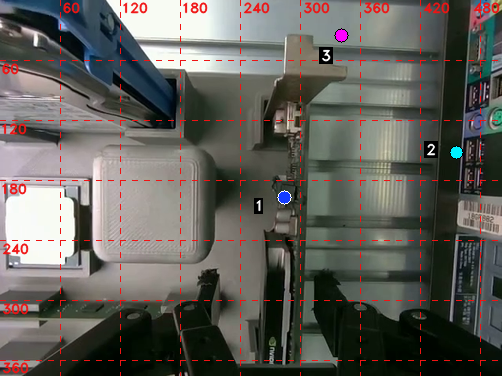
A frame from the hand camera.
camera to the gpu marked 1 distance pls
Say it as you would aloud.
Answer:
one hundred forty-three millimetres
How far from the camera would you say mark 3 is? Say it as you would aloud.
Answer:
two hundred fourteen millimetres
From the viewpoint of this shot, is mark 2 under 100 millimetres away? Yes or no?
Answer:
no
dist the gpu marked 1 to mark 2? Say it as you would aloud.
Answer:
one hundred thirty-nine millimetres
